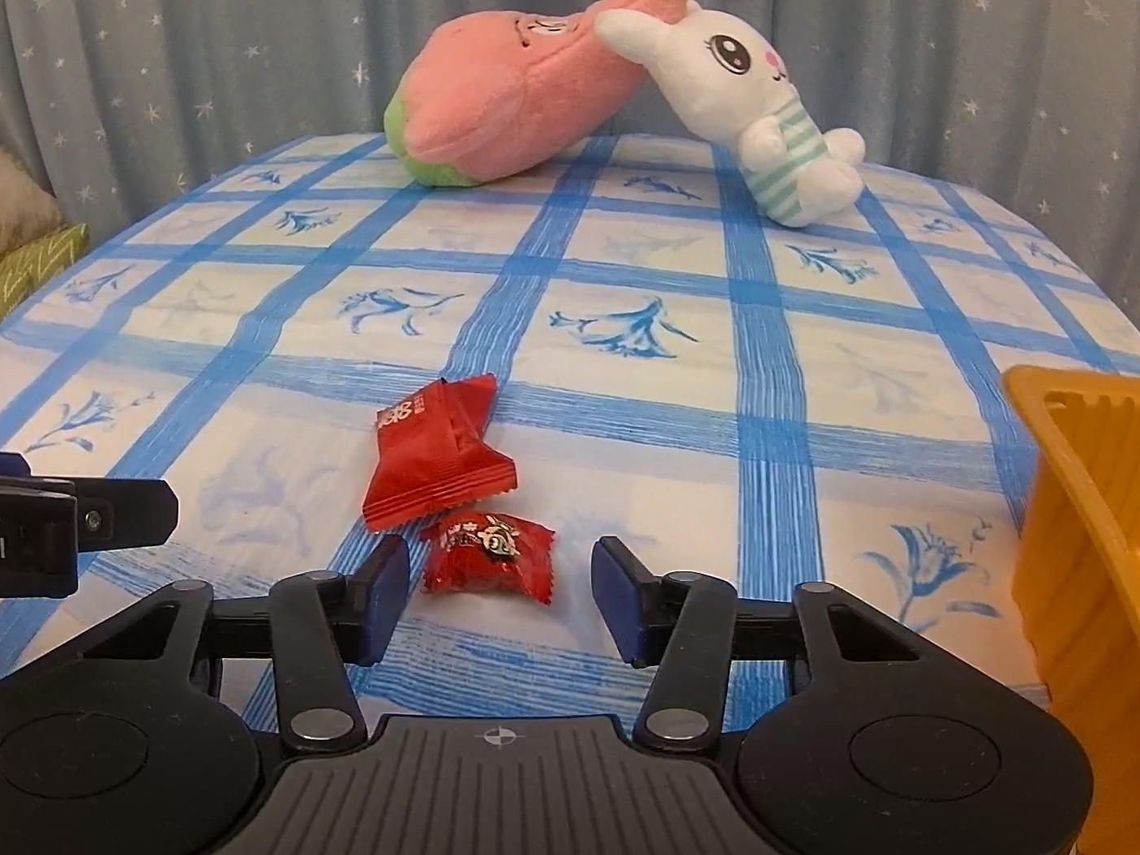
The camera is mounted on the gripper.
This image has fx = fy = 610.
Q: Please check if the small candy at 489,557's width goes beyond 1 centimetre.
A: Yes
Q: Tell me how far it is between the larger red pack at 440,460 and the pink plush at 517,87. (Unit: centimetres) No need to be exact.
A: 28 centimetres
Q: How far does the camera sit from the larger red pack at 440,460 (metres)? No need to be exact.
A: 0.18 metres
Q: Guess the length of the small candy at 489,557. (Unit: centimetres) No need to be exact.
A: 3 centimetres
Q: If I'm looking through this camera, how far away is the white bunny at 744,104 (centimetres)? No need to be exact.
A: 30 centimetres
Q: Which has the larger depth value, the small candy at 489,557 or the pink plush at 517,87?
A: The pink plush
